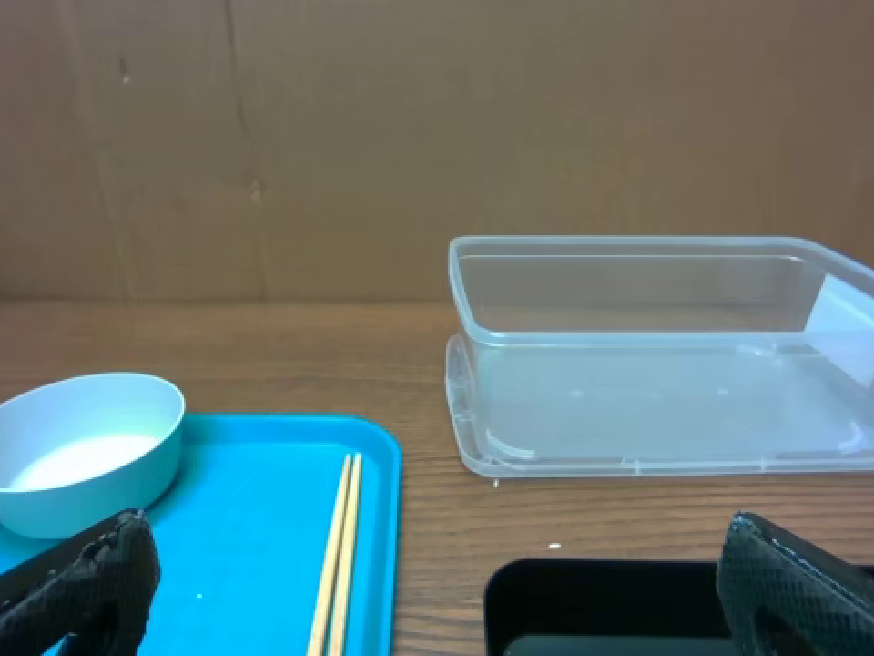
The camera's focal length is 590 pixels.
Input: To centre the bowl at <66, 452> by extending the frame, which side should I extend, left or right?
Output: Left.
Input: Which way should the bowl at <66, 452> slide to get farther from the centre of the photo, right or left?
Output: Left.
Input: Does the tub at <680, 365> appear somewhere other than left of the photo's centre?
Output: Yes.
